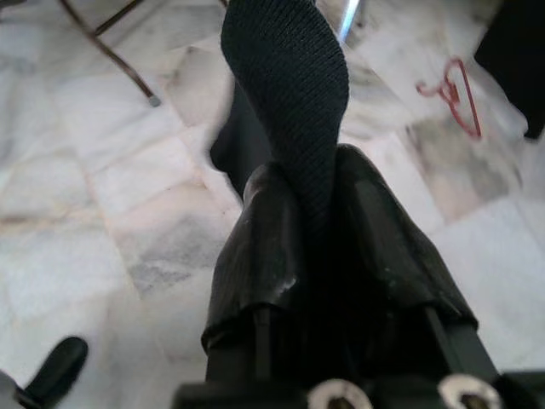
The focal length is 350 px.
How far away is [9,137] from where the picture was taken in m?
0.88

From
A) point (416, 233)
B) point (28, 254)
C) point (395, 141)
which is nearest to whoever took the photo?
point (416, 233)

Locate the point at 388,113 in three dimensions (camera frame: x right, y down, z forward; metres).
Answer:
(0.337, -0.254, 0.993)

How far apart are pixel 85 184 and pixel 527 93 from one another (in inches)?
47.01

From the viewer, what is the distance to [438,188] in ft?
2.89

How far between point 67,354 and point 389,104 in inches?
39.21

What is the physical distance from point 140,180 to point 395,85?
79.5cm

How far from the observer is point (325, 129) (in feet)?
0.22

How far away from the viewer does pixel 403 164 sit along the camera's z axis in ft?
2.98

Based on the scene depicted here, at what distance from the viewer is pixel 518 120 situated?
1.01 metres

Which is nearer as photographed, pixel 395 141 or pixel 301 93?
pixel 301 93

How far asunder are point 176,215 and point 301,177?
2.538 feet

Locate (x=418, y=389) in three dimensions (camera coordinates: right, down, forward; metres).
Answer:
(0.027, 0.035, 0.063)

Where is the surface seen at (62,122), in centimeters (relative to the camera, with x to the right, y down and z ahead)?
(-55.9, -21.1, 90.8)

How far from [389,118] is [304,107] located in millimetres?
999

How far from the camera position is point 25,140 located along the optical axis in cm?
88.0

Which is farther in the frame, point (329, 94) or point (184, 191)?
point (184, 191)

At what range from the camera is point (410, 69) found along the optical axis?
1097mm

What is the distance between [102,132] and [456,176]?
0.94 meters

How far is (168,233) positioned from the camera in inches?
30.86

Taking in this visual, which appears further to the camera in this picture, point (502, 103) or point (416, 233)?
point (502, 103)

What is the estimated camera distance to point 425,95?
1.04 meters

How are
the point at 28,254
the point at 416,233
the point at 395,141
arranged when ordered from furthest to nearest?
1. the point at 395,141
2. the point at 28,254
3. the point at 416,233
